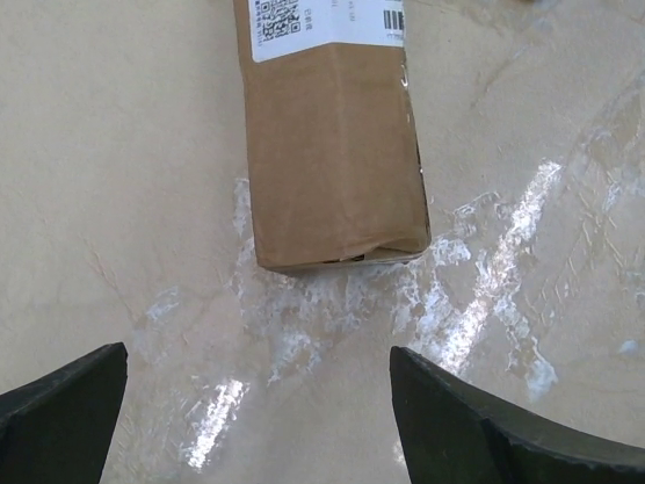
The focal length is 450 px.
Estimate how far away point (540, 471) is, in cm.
6.5
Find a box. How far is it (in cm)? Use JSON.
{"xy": [334, 161], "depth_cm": 17.3}
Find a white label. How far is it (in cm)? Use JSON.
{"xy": [285, 26], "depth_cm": 17.8}
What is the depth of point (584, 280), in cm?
23.9
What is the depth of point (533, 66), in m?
0.24
